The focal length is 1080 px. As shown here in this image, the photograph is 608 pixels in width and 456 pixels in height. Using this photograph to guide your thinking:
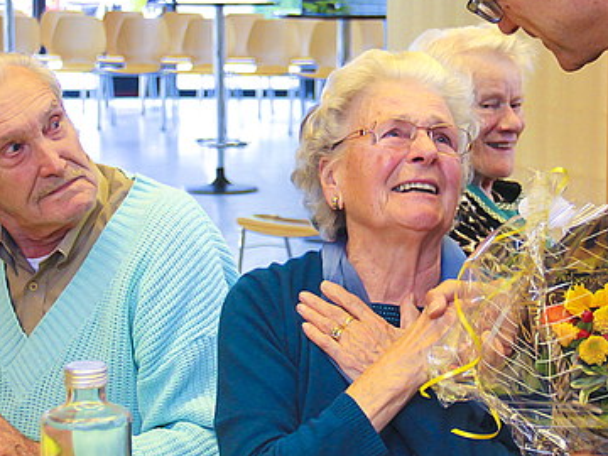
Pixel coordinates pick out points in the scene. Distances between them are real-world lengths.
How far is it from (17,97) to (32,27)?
411 inches

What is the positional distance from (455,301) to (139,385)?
68cm

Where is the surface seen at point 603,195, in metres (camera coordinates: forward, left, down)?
(3.76, -1.06, -0.12)

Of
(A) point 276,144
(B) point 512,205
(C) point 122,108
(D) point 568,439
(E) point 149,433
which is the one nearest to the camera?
(D) point 568,439

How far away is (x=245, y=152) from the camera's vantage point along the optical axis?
10527mm

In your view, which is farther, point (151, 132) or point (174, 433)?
point (151, 132)

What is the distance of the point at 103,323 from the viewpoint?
6.85 feet

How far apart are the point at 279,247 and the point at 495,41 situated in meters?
4.02

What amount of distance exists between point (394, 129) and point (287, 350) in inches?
19.1

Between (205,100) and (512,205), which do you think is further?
(205,100)

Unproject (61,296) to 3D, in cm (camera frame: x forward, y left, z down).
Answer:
(211, 46, 13)

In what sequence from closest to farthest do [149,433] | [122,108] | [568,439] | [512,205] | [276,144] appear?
[568,439], [149,433], [512,205], [276,144], [122,108]

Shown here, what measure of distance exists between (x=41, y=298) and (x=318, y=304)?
0.64 meters

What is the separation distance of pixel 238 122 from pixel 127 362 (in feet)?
35.4

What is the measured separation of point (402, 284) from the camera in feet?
6.70

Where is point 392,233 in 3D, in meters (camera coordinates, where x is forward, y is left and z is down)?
(2.02, -0.17, 0.01)

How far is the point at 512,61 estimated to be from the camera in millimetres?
2901

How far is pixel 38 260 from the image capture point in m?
2.27

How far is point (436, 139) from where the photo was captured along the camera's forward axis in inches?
82.9

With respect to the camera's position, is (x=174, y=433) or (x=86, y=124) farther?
(x=86, y=124)

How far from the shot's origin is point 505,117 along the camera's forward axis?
285 cm

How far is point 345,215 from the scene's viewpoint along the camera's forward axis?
2.18 meters

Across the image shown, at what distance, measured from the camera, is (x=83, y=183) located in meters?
2.21
